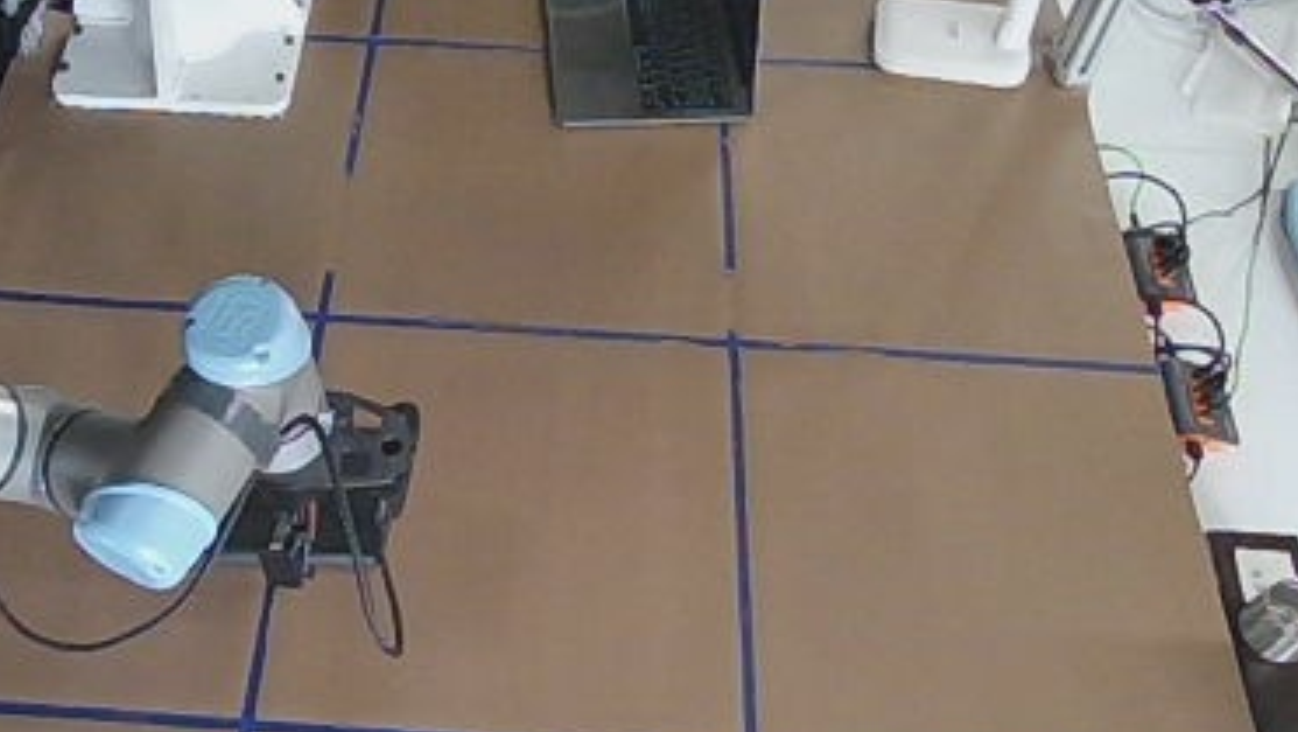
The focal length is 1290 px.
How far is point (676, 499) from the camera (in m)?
1.15
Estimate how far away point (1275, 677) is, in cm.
108.1
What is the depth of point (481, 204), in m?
1.34
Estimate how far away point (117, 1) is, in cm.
145.4
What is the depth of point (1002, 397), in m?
1.21
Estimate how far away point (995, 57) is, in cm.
144.0
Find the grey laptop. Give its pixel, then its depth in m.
(673, 29), 1.493 m
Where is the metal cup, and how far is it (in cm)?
(1292, 618), 109.2 cm
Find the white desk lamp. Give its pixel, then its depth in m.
(914, 40), 1.453 m
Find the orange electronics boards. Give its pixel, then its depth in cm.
(1198, 383), 128.7 cm
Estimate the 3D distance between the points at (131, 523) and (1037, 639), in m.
0.74
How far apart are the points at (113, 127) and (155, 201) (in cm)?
11.9
